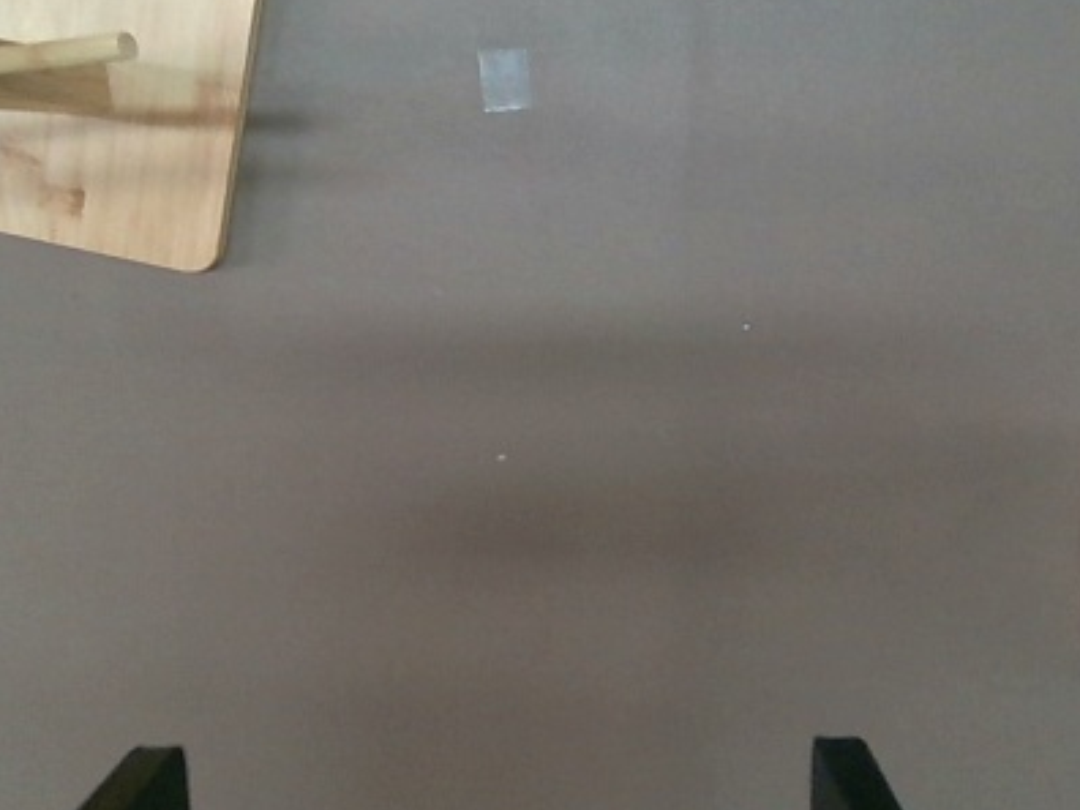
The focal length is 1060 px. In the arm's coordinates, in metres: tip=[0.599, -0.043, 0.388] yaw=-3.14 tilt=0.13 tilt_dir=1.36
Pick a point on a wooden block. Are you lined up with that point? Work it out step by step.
Wooden block: pixel (132, 189)
Spot straight below the gripper: (574, 324)
Error right in the image ~ -0.221 m
Error up in the image ~ 0.073 m
Image right, in the arm's axes = (cos(yaw), sin(yaw)) = (cos(-3.14), sin(-3.14)) = (-1.000, -0.002)
Image up, in the arm's axes = (-sin(yaw), cos(yaw)) = (0.002, -1.000)
Move = error right * image right + error up * image up = -0.221 * (-1.000, -0.002) + 0.073 * (0.002, -1.000) = (0.221, -0.073) m
Goal = tip + move = (0.599, -0.043) + (0.221, -0.073) = (0.820, -0.116) m
Distance to move = sqrt(0.221**2 + (-0.073)**2) = 0.233 m
Lined up (within 0.02 m)? 0.233 >= 0.02, so no
